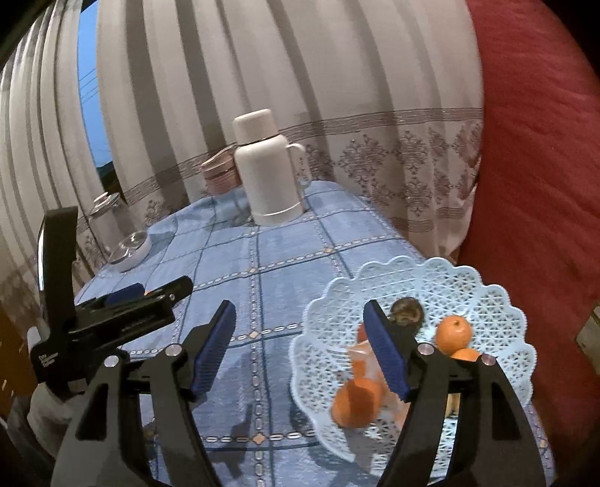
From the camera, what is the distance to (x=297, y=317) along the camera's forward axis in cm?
26.9

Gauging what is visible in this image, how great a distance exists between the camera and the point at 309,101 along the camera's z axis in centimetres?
60.0

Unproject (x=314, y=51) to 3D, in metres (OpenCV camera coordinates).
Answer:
(0.051, -0.566, 0.494)

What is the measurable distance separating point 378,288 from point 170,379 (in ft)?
0.717

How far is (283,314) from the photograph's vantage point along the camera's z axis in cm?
27.8

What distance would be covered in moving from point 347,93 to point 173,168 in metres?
0.586

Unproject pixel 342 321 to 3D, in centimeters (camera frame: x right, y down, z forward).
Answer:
(4.5, 7.5, 21.6)

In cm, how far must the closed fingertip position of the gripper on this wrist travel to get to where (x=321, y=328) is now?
8.3

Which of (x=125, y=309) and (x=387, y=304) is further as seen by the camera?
(x=387, y=304)

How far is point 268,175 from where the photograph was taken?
1.467ft

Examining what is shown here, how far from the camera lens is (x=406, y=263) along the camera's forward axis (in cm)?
23.2

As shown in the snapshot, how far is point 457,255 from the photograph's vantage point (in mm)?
921

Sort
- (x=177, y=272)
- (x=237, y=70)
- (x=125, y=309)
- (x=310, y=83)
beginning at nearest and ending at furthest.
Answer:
(x=125, y=309) < (x=177, y=272) < (x=237, y=70) < (x=310, y=83)

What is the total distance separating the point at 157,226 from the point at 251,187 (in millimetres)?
369

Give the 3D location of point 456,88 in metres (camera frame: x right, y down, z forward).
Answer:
(0.601, -0.593, 0.556)

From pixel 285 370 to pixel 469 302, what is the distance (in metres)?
0.207

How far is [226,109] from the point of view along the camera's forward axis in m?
0.539

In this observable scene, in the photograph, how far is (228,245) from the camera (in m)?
0.455

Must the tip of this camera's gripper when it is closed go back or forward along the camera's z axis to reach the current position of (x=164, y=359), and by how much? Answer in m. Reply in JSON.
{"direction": "back", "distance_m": 0.063}

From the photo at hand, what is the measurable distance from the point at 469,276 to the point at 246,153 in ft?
1.401

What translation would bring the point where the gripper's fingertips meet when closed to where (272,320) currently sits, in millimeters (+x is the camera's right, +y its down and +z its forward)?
(-32, 57, 144)

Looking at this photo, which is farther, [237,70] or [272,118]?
[237,70]

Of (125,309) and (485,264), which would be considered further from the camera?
(485,264)

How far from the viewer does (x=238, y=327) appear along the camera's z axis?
0.903 ft

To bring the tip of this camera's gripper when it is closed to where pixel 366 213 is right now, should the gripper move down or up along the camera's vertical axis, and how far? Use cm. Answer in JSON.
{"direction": "up", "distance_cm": 10.3}

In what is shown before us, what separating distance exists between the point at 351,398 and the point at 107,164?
38.26 inches

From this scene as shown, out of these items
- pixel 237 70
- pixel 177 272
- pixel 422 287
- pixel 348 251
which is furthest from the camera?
pixel 237 70
